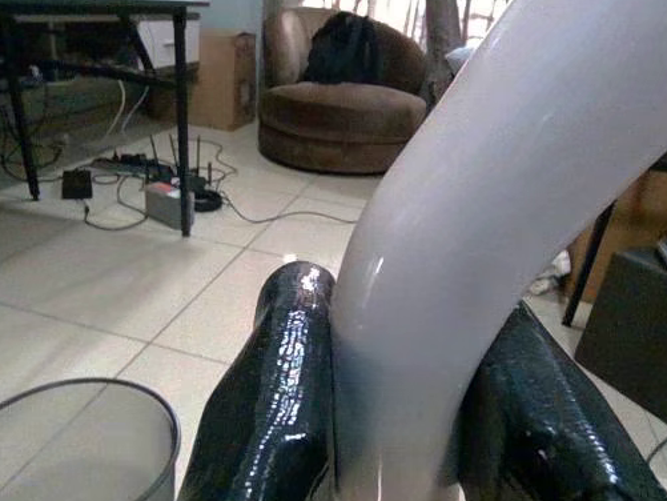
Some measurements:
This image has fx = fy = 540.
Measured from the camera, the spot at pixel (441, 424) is 69 millimeters away.
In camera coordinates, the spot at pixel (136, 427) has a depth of 699 millimeters.
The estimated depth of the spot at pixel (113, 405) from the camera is 694 millimeters.
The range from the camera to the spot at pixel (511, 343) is 68 millimeters.
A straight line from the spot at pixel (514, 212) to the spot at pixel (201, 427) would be 43 millimeters long.
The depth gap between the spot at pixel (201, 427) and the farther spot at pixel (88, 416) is 634 millimeters.
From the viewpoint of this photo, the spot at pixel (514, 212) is 59 millimeters away.
